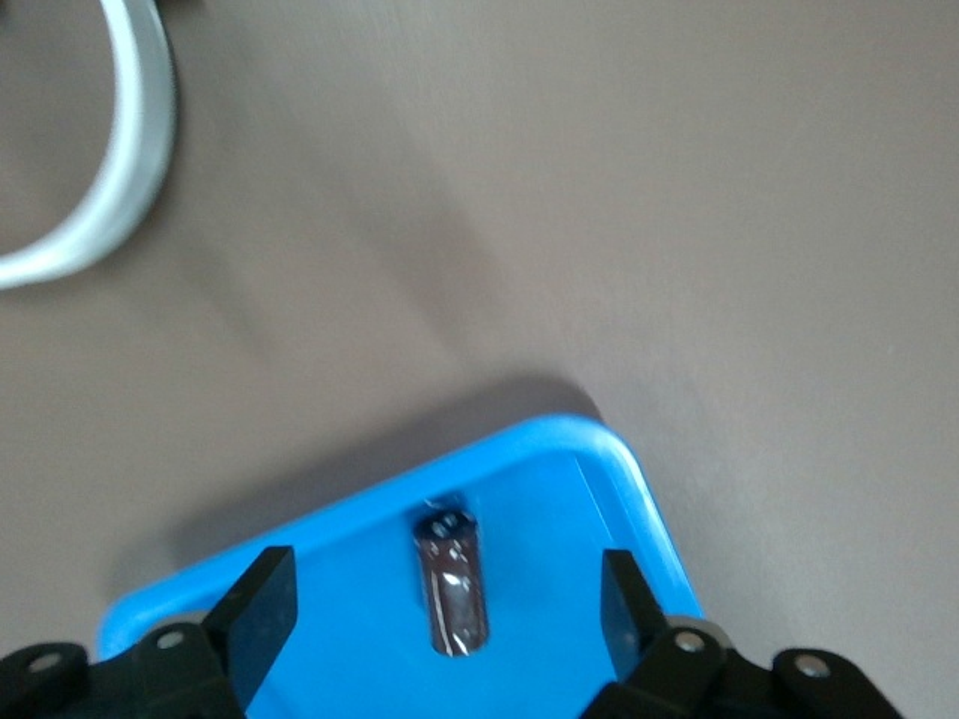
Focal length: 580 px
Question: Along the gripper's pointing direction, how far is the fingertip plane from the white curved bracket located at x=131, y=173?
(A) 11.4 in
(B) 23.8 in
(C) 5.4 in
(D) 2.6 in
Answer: (D)

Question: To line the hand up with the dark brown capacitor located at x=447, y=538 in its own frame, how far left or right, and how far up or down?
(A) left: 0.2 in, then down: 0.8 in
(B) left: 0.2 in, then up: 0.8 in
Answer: (A)

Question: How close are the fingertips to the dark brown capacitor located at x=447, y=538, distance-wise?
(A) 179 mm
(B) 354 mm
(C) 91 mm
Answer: (C)

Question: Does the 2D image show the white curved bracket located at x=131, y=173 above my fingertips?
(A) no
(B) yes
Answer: (B)

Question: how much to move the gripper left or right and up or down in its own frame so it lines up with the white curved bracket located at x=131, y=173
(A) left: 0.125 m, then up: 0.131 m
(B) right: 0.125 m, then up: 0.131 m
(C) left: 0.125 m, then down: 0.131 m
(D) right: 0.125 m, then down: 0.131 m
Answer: (A)

